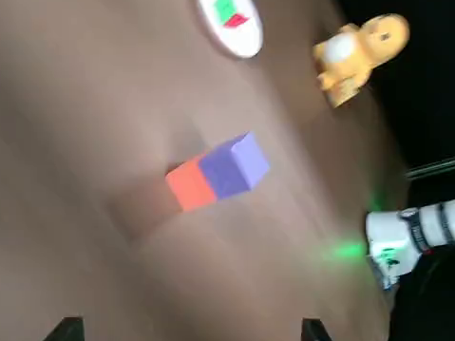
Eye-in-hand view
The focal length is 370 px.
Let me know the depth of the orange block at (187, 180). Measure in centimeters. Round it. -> The orange block at (187, 180) sits about 51 cm away.
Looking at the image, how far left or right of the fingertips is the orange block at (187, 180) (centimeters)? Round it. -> Just about 4 cm left.
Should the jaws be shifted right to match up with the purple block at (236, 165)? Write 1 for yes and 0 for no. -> 1
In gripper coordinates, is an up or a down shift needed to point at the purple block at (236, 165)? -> In the gripper frame, pointing straight at the purple block at (236, 165) requires the gripper to move up.
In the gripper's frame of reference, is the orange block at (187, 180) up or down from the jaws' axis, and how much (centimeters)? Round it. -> In the gripper's own frame, the vertical correction needed to align with the orange block at (187, 180) is 4 cm up.
